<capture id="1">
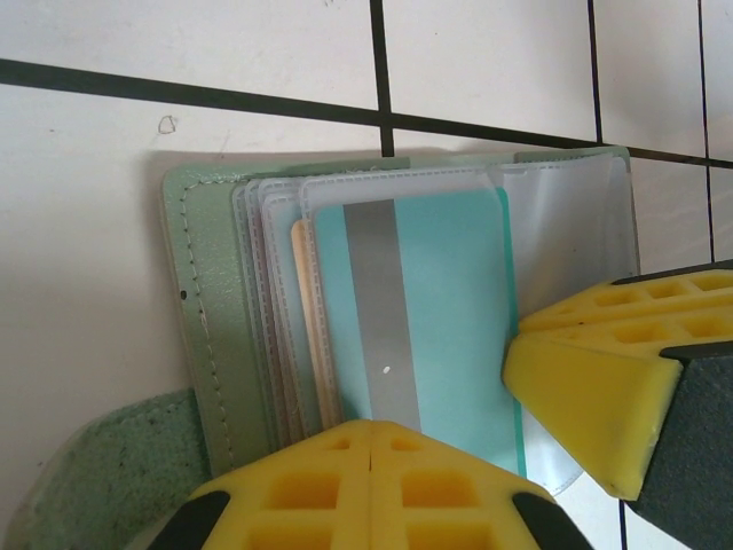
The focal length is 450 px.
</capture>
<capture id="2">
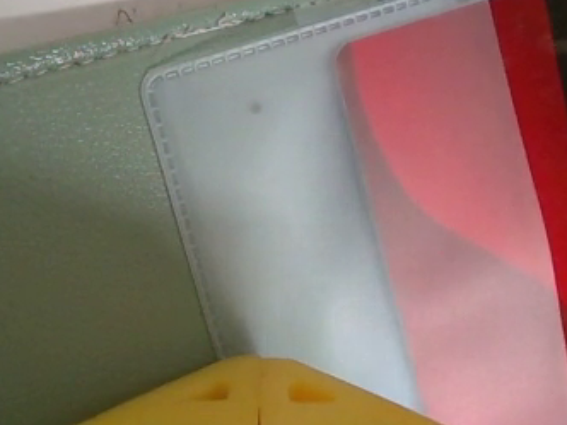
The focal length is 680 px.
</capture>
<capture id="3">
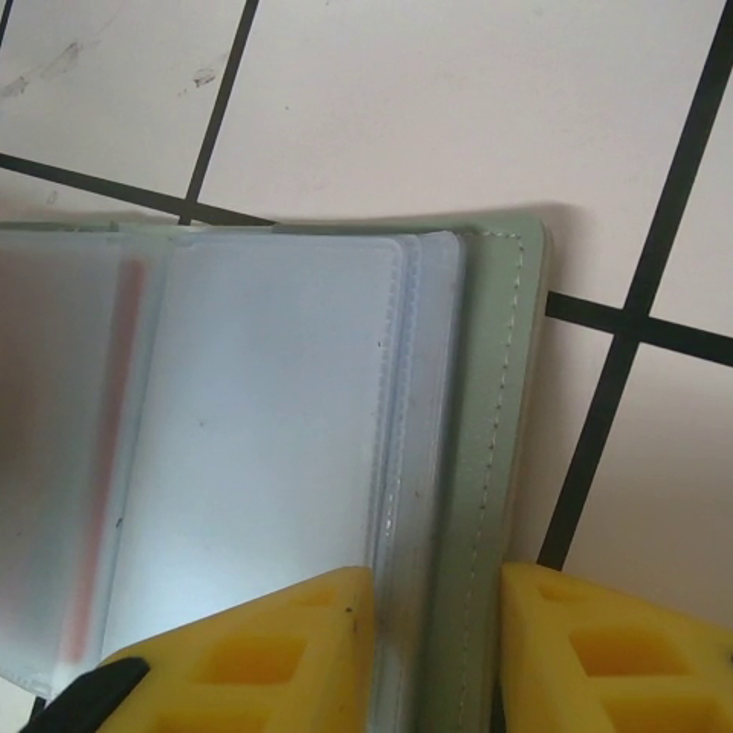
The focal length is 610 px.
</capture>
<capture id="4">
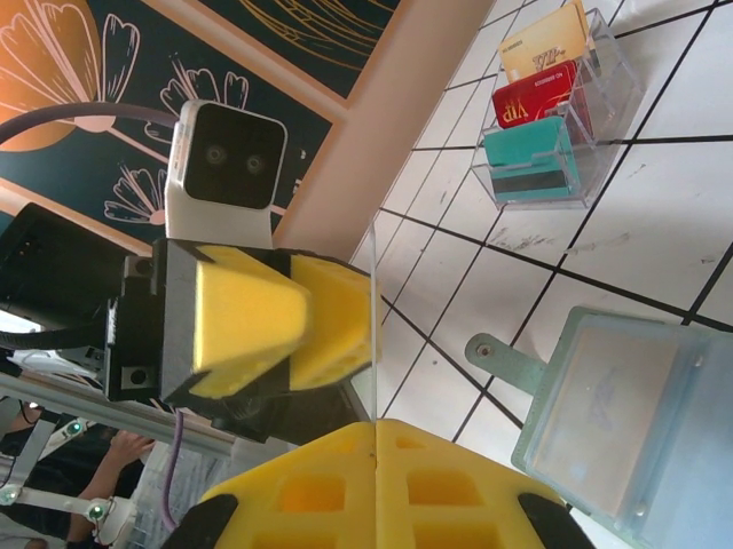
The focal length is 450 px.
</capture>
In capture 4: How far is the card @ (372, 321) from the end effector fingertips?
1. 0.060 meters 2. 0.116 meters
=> 1. 0.060 meters
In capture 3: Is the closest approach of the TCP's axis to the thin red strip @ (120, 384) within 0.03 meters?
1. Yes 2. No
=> 2. No
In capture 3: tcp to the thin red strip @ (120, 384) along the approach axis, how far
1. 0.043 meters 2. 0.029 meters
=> 1. 0.043 meters
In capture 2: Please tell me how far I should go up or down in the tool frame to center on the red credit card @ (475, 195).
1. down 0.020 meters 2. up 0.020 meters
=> 2. up 0.020 meters
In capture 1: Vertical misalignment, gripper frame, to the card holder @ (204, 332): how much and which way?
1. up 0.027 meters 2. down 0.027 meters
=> 1. up 0.027 meters
